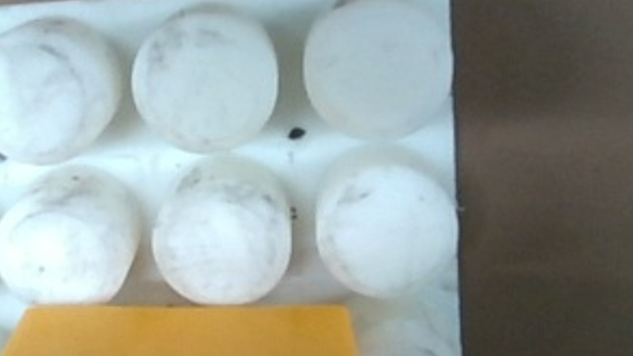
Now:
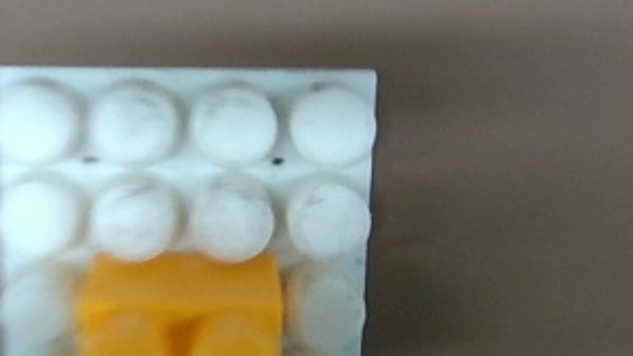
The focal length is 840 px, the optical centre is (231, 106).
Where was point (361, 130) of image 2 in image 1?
[428, 67]
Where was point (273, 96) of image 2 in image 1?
[271, 23]
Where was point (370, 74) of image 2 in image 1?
out of view
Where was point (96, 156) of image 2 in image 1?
out of view
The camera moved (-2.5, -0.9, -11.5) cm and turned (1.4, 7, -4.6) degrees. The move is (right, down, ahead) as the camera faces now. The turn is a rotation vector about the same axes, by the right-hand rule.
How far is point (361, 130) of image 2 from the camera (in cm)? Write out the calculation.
Match in image 1: (428, 67)
Lens distortion: small
Without the rotation = (428, 67) rotated by (-1.4, -7, 4.6) degrees = (324, 100)
Disparity in x = 324 - 361 = -37 px
Pixels from centre = 324 - 231 = 93 px
Depth = (focal length * move right - pixels from centre * move ahead) / disparity = (840 * (-2.5) - 93 * (-11.5)) / (-37) = (-2100 - (-1069.5)) / (-37) = -1030.5 / (-37) = 27.9 cm
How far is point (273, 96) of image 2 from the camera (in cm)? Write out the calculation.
Match in image 1: (271, 23)
Lens distortion: small
Without the rotation = (271, 23) rotated by (-1.4, -7, 4.6) degrees = (174, 43)
Disparity in x = 174 - 273 = -99 px
Pixels from centre = 174 - 231 = -57 px
Depth = (focal length * move right - pixels from centre * move ahead) / disparity = (840 * (-2.5) - (-57) * (-11.5)) / (-99) = (-2100 - 655.5) / (-99) = -2755.5 / (-99) = 27.8 cm
